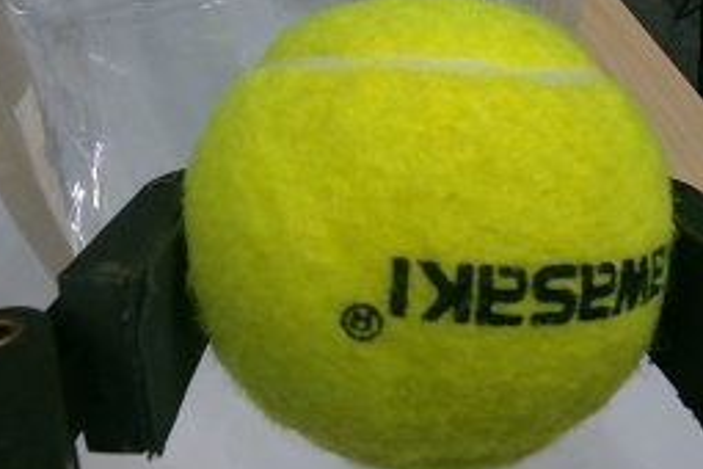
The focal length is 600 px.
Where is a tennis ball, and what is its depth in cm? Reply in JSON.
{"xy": [431, 191], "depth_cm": 6.0}
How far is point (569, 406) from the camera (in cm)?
6.5
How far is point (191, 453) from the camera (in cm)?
25.8
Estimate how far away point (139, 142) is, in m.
0.330
